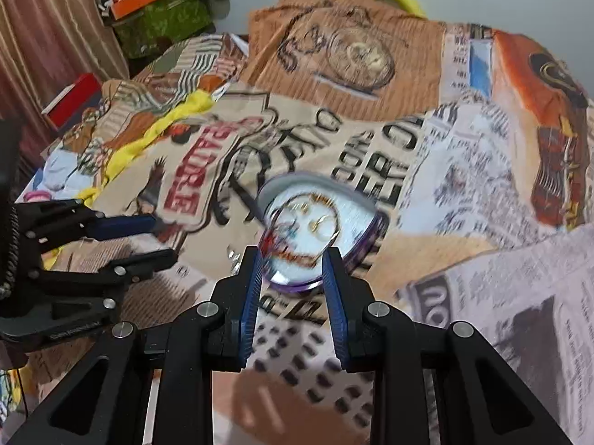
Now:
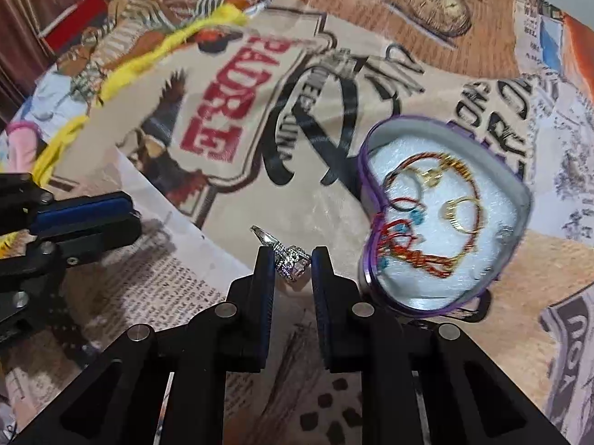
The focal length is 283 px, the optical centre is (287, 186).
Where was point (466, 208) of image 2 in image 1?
[327, 223]
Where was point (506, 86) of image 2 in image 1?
[392, 128]
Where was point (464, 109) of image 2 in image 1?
[347, 156]
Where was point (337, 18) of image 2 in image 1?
[278, 94]
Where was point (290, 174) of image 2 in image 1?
[227, 219]
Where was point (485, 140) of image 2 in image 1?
[364, 175]
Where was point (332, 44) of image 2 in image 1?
[275, 118]
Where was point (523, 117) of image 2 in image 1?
[411, 148]
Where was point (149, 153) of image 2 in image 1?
[144, 212]
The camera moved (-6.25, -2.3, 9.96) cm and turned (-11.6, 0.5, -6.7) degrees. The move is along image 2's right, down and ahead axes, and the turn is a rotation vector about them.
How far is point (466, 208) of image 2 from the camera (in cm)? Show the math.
In image 1: (327, 223)
Lens distortion: too large to triangulate
Estimated depth ≈ 12.2 cm
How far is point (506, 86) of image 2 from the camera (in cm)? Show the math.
In image 1: (392, 128)
Lens distortion: too large to triangulate
Estimated depth ≈ 17.6 cm
